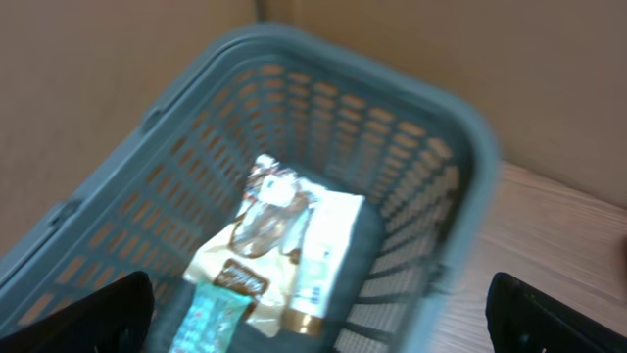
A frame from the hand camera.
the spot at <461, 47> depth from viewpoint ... 18.8 inches.
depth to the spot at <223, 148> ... 16.3 inches.
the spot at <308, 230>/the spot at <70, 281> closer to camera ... The spot at <70, 281>.
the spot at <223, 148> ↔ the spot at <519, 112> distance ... 18.4 inches.
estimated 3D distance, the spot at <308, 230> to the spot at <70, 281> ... 11.5 inches.
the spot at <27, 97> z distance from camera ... 12.8 inches.
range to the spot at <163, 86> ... 19.1 inches.
